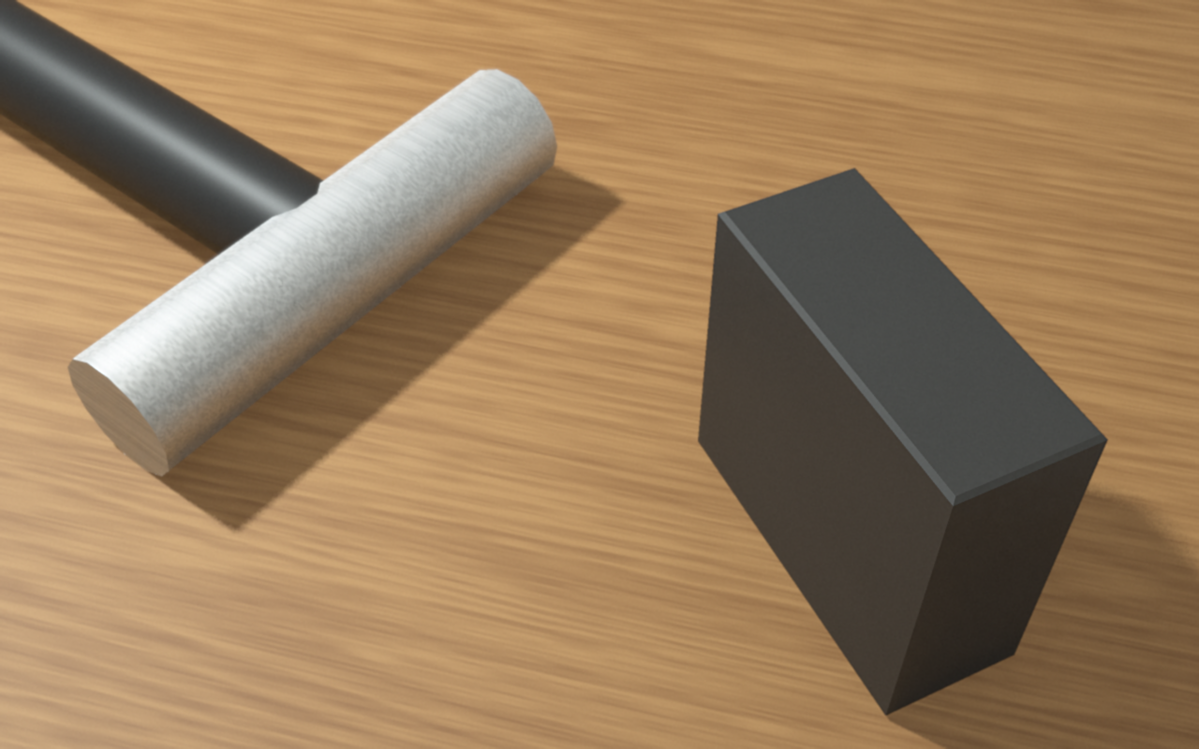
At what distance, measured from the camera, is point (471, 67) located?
35.1cm

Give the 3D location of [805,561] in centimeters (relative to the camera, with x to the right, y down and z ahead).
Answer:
(3.5, 3.2, 24.2)

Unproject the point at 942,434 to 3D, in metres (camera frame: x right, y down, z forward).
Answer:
(0.048, 0.008, 0.196)

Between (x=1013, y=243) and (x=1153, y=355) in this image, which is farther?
(x=1013, y=243)

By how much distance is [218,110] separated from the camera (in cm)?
33.9

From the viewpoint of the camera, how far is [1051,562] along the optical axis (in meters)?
0.22

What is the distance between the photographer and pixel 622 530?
0.846 feet

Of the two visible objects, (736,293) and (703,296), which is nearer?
(736,293)

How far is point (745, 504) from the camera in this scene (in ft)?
0.85

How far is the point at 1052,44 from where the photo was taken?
358 mm

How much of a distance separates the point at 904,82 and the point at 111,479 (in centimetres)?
20.7

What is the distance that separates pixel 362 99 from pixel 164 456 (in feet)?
0.40

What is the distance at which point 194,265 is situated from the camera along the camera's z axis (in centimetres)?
30.4

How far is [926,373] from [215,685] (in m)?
0.13

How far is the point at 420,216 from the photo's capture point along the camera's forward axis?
284 mm

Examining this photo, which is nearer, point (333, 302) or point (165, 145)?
point (333, 302)

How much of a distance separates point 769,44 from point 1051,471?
0.625 feet
